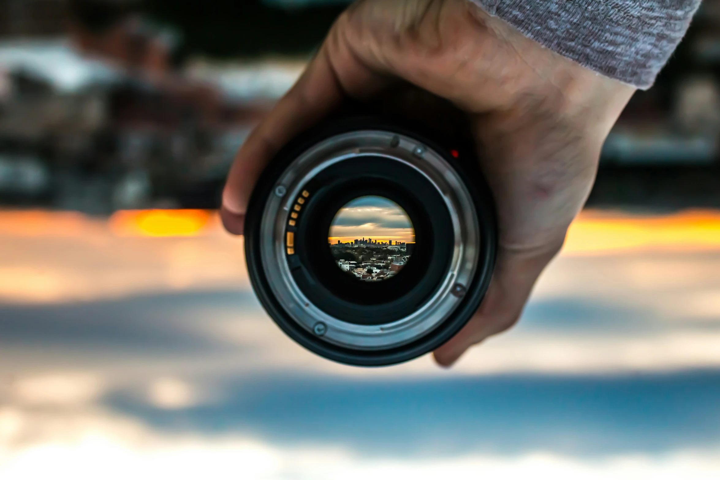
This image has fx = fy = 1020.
[INFO] depth reading for the metal lens mount ring located at (390,154): 29.6 centimetres.
[INFO] estimated width of the lens barrel located at (314,266): 7.4 centimetres.
[INFO] breadth of the metal lens mount ring located at (390,154): 6.4 centimetres.
